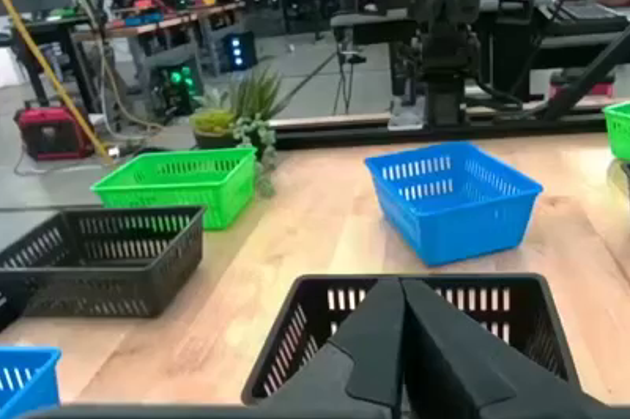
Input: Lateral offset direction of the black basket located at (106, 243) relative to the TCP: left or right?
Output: My answer: left.
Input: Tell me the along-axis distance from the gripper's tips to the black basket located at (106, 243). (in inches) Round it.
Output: That'd be 13 inches.
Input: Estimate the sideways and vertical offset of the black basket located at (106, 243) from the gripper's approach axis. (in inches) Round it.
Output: Shift 10 inches left and 5 inches down.
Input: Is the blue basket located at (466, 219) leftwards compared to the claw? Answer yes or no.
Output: No.
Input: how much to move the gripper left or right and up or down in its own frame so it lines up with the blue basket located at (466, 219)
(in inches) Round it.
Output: You'd move 3 inches right and 3 inches down.
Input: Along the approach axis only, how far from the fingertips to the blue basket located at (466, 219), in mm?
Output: About 288 millimeters along the axis.
